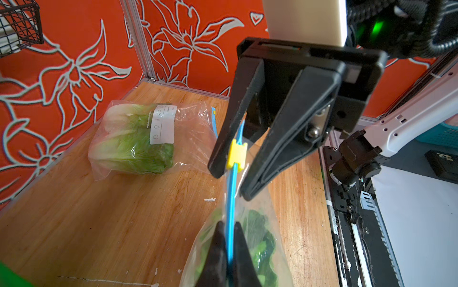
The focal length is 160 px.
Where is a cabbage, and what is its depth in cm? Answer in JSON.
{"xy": [124, 151], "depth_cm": 35.8}
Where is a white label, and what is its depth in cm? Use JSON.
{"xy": [163, 133], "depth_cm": 38.3}
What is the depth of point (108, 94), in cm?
55.9
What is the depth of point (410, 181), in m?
0.481
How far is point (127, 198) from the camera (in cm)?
38.1
